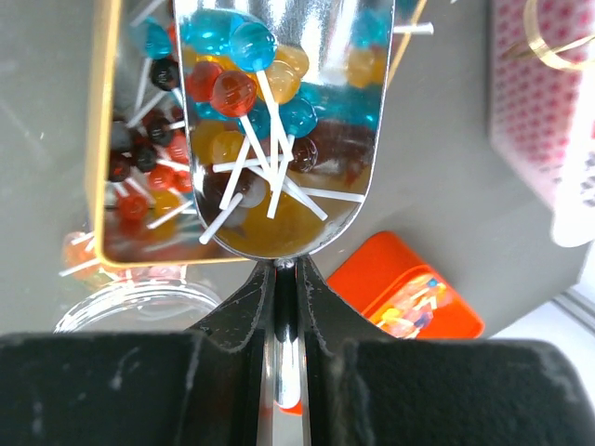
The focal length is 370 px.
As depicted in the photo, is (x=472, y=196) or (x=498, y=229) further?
(x=498, y=229)

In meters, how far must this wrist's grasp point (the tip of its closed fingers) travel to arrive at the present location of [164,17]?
0.15

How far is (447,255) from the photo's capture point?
395 mm

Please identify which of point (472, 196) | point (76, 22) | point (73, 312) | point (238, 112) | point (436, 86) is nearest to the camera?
point (238, 112)

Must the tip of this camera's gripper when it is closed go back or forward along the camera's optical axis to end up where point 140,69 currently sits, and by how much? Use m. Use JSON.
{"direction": "forward", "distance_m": 0.044}

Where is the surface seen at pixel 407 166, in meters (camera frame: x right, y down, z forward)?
(0.092, -0.050, 0.305)

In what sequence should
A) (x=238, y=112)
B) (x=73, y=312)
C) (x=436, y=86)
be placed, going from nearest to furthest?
(x=238, y=112) < (x=73, y=312) < (x=436, y=86)

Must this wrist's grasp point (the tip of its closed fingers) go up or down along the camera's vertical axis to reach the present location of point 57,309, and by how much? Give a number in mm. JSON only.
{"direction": "down", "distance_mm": 37}

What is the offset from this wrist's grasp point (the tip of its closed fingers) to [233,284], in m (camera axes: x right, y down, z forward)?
(-0.048, 0.028, 0.148)

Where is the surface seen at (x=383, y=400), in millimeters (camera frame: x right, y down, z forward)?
(8, 15, 32)

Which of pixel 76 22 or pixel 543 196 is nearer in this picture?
pixel 76 22

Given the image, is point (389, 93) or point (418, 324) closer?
point (389, 93)

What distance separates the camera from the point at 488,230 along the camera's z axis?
402 mm

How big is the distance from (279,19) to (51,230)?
19.0 centimetres

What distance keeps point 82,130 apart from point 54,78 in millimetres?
28

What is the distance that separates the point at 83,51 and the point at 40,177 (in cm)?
7.4

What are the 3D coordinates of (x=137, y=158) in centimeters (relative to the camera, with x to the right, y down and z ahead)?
(-9.2, -3.9, 20.7)

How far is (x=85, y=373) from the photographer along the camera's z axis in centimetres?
3.2

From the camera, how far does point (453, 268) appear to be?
0.41 meters

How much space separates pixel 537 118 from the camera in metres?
0.23

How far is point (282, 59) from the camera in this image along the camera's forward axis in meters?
0.12

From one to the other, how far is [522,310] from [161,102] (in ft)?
1.90

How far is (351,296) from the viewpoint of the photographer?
1.059ft

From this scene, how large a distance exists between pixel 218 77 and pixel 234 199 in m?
0.04

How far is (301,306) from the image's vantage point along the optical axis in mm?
101

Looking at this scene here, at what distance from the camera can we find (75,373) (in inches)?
1.24

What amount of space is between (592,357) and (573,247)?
0.668ft
